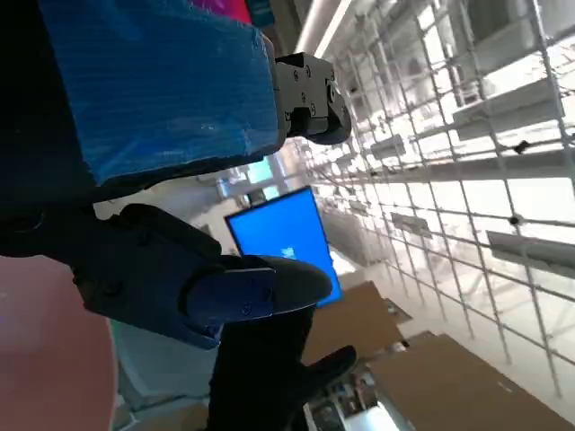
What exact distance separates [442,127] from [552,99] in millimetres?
1194

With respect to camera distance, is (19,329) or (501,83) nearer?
(19,329)

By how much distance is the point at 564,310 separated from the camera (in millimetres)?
2710

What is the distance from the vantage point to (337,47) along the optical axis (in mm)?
5138

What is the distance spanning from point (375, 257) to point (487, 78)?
3396mm

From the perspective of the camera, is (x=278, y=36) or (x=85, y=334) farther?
(x=278, y=36)

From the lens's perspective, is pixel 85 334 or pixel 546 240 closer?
pixel 85 334

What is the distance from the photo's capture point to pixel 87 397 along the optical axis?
297 millimetres

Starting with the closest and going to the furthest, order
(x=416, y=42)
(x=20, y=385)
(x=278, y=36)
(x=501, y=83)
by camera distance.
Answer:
1. (x=20, y=385)
2. (x=501, y=83)
3. (x=416, y=42)
4. (x=278, y=36)

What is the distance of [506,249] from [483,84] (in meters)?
1.435

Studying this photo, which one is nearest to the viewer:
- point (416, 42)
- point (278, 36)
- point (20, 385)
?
point (20, 385)

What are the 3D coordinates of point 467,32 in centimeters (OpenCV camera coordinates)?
(145.4, -148.5, 279.8)

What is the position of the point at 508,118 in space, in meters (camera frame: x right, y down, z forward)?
(1.693, -0.761, 2.664)

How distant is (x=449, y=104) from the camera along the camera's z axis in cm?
328.9

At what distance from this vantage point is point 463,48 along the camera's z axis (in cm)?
293.3

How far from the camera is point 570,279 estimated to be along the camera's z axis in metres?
2.608

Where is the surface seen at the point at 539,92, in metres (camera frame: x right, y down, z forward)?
(1.713, -0.851, 2.360)

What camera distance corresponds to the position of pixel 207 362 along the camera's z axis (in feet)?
3.508

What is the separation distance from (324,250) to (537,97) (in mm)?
2051

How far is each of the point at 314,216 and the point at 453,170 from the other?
8.651 ft

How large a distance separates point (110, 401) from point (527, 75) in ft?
9.998

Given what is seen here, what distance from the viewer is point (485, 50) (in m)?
2.712

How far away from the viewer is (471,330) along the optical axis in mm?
3797
